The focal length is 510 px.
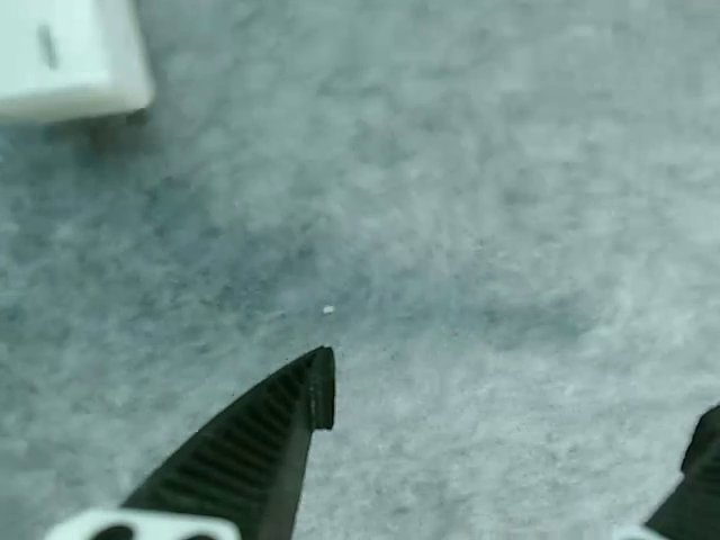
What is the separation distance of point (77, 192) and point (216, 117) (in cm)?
3.7

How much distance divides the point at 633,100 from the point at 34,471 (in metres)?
0.180

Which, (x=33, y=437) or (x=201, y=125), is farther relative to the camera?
(x=33, y=437)

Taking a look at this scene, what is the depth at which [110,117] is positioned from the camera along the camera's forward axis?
0.111 m

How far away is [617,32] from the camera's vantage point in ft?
0.352

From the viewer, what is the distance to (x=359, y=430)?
138 mm

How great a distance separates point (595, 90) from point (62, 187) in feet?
0.397

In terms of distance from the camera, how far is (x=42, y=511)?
0.145m

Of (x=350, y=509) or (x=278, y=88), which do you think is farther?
(x=350, y=509)

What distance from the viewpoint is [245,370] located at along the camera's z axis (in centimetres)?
13.2

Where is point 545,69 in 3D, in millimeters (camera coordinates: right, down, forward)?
(37, -43, 109)

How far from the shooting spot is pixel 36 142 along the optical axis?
11.3cm

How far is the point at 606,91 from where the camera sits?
11.1 cm

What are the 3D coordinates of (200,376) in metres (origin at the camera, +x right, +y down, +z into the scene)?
(-0.045, 0.027, 0.132)

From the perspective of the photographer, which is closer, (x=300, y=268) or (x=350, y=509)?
(x=300, y=268)

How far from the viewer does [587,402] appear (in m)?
0.136

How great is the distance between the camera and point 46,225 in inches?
4.67

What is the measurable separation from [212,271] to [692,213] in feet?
0.379

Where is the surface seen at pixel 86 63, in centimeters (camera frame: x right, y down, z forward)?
(-5.0, -3.6, 8.8)

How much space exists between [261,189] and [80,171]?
41 millimetres
